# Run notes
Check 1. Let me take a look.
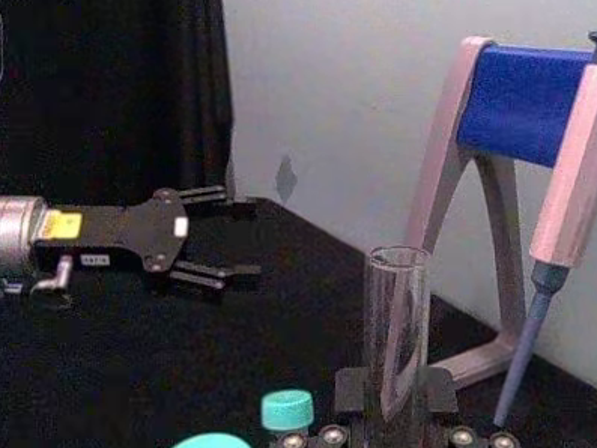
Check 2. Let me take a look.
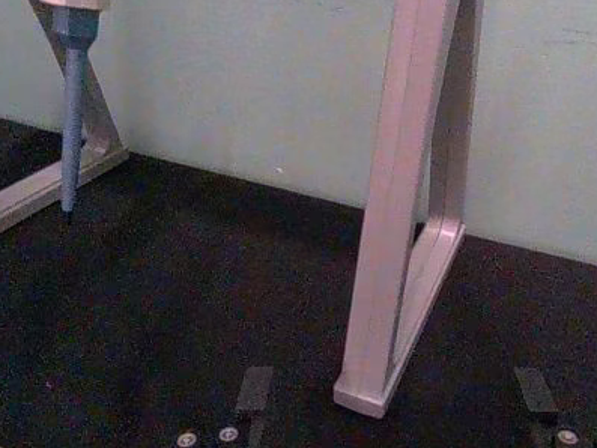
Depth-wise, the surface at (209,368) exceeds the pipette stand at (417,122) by 78 mm.
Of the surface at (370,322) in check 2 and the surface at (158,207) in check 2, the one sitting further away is the surface at (158,207) in check 2.
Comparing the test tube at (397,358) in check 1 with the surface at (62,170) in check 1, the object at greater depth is the surface at (62,170) in check 1.
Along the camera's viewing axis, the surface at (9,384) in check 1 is 499 mm out.
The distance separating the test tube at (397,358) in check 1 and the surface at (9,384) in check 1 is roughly 447 mm.
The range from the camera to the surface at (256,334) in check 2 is 328 mm.
